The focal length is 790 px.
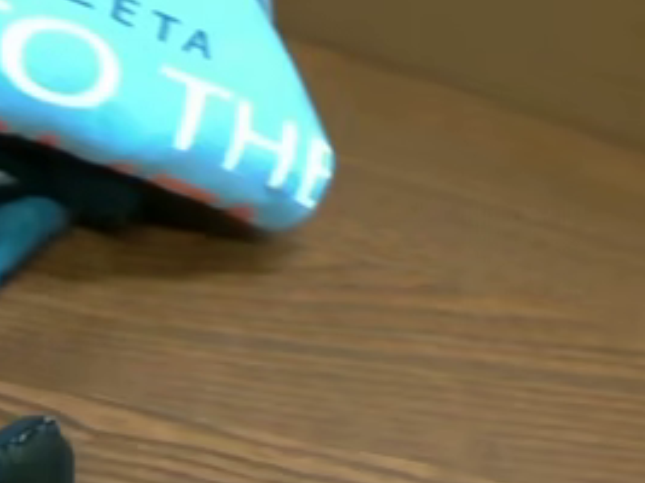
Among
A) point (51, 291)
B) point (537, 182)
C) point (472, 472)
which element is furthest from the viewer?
point (537, 182)

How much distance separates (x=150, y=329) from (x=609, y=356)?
0.226 m

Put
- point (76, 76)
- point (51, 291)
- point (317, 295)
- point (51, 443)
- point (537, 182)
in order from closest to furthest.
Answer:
point (51, 443)
point (76, 76)
point (51, 291)
point (317, 295)
point (537, 182)

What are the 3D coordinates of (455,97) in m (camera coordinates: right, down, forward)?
(0.104, -0.112, 0.601)

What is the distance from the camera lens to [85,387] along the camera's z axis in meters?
0.304

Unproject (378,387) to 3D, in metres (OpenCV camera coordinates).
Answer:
(0.024, 0.062, 0.338)

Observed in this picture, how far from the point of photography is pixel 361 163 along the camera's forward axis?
48.1cm

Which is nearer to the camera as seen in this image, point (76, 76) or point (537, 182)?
point (76, 76)

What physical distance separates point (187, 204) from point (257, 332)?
9.0 cm

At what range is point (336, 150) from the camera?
48.7cm

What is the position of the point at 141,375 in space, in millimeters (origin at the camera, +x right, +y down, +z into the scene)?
(-66, 50, 313)

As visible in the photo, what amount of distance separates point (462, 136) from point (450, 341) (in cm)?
21.8

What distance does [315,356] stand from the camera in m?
0.345

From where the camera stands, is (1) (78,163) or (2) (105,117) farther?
(1) (78,163)

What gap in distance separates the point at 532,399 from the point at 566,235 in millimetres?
157

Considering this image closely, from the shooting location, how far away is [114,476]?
0.278 metres

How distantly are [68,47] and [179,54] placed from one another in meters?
0.044

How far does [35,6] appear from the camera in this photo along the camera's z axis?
286 millimetres

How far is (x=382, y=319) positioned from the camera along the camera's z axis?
37.4 centimetres

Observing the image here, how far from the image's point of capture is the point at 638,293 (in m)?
0.449

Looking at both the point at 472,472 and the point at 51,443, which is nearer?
the point at 51,443

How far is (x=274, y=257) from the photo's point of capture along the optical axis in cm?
38.9

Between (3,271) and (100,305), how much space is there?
0.038m
